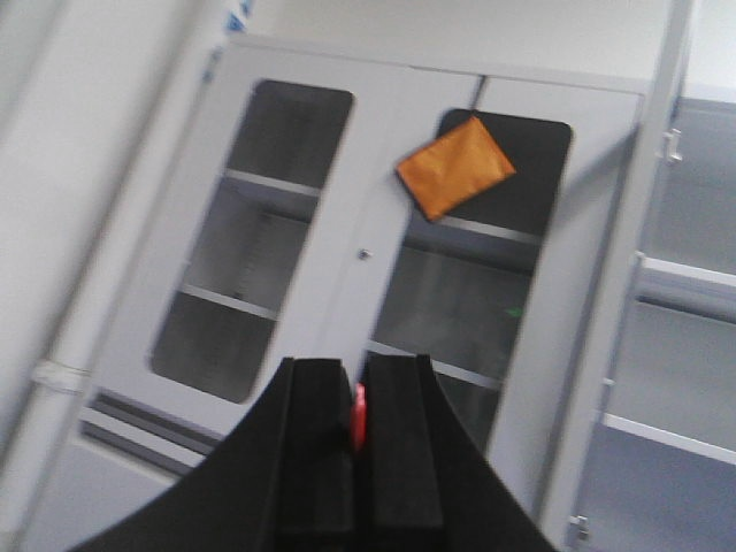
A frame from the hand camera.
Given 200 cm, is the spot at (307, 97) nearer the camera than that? yes
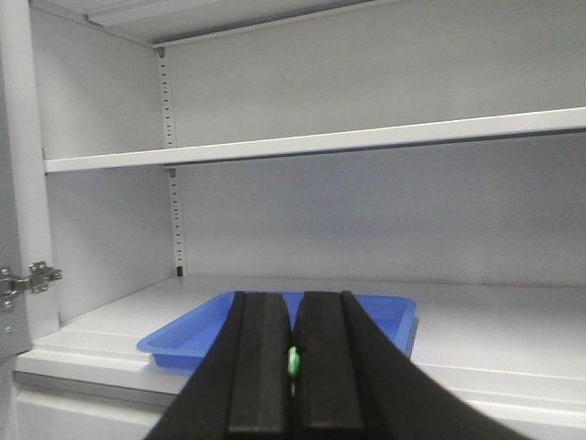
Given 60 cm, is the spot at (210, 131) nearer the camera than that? no
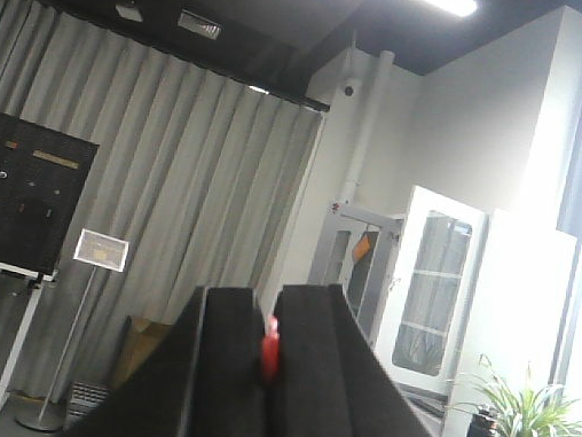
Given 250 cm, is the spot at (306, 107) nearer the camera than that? no
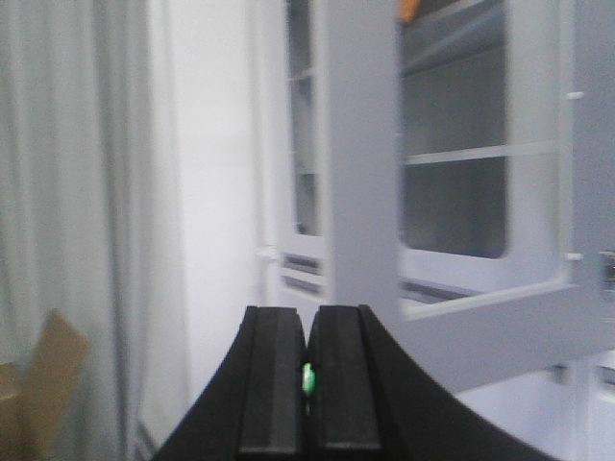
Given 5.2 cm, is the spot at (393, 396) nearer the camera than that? no
